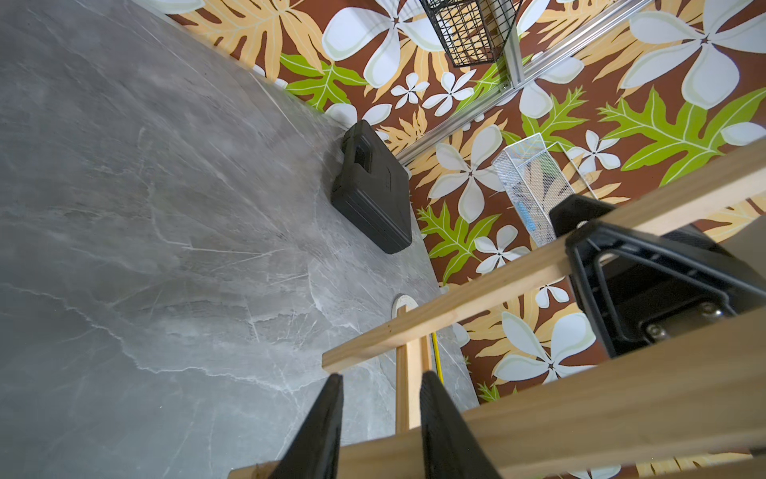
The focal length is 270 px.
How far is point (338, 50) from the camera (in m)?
0.504
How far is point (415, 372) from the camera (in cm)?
14.6
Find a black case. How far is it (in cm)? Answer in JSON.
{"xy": [371, 187], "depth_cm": 50.2}
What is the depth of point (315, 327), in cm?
35.8
